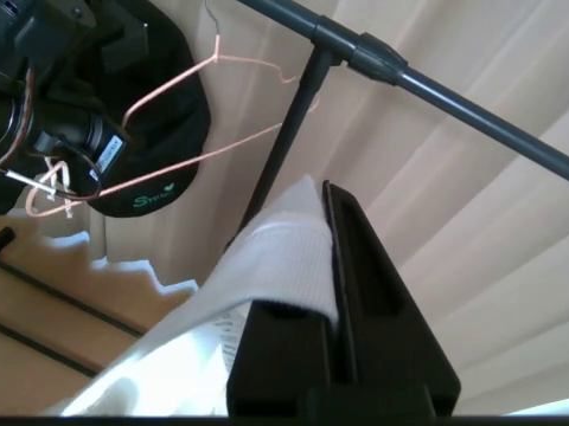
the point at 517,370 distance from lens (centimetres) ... 105.7
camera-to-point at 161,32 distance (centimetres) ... 54.9
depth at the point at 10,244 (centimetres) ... 129.7
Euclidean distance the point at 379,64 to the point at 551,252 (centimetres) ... 63.9
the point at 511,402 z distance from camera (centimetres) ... 117.3
